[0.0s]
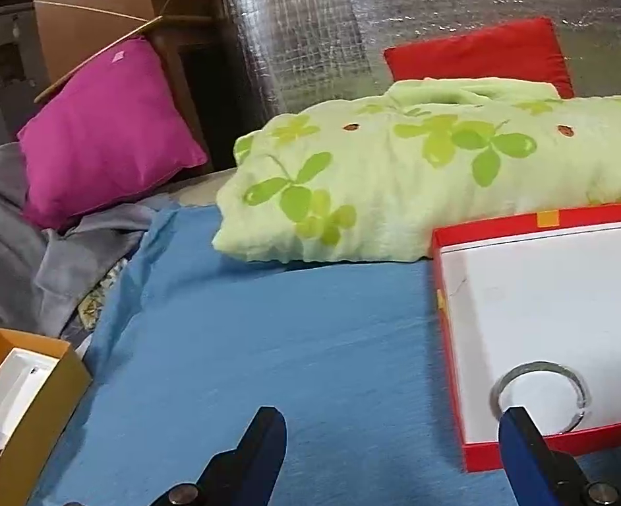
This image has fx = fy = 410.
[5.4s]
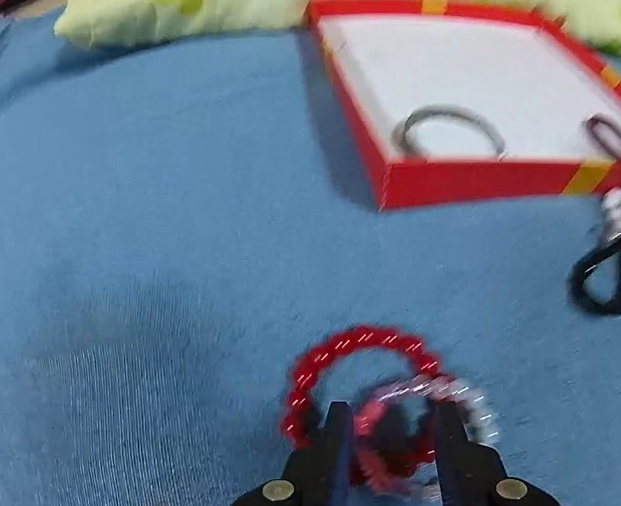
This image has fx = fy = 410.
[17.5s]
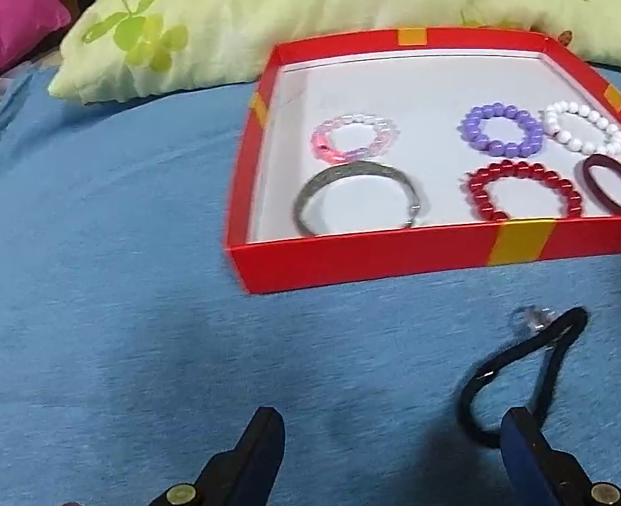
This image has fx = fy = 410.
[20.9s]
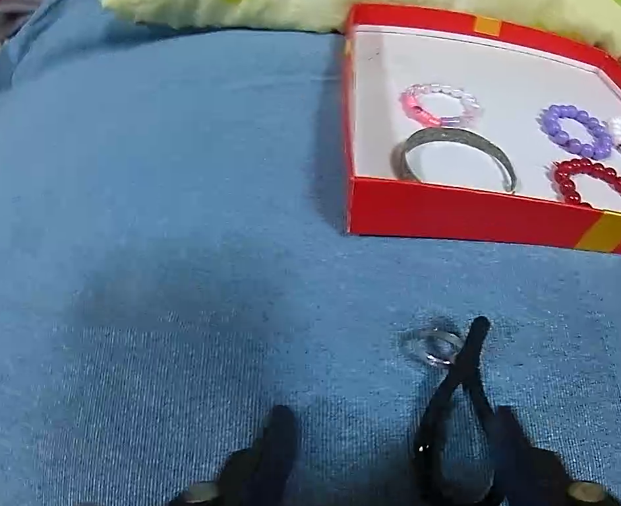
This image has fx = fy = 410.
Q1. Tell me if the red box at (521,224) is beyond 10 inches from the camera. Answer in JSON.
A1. {"value": false}

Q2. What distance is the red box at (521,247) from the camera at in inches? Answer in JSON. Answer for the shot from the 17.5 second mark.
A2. {"value_in": 6.4}

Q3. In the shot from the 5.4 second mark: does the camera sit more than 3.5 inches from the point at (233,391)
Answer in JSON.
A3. {"value": true}

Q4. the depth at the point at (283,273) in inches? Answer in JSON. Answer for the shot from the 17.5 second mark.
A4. {"value_in": 6.9}

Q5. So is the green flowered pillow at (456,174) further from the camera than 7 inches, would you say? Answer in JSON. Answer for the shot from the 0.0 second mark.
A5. {"value": true}

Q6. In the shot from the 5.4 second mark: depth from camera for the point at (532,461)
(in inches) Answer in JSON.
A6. {"value_in": 4.8}

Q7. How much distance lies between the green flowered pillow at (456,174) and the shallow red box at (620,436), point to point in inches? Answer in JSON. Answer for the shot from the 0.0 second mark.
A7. {"value_in": 11.6}

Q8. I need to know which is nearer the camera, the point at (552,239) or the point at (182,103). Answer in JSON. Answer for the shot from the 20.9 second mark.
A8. {"value": "point at (552,239)"}

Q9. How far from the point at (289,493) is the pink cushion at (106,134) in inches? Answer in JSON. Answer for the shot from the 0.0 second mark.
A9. {"value_in": 27.7}

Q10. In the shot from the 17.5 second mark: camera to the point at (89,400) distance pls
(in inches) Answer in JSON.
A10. {"value_in": 6.5}

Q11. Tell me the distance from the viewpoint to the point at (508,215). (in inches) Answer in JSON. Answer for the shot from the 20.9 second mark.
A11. {"value_in": 6.2}

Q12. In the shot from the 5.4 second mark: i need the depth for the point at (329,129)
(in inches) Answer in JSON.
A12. {"value_in": 9.6}

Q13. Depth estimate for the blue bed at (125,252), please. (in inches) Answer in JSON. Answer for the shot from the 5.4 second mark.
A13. {"value_in": 7.5}

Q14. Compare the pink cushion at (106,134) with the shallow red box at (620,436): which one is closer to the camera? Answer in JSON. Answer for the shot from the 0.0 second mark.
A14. {"value": "shallow red box"}

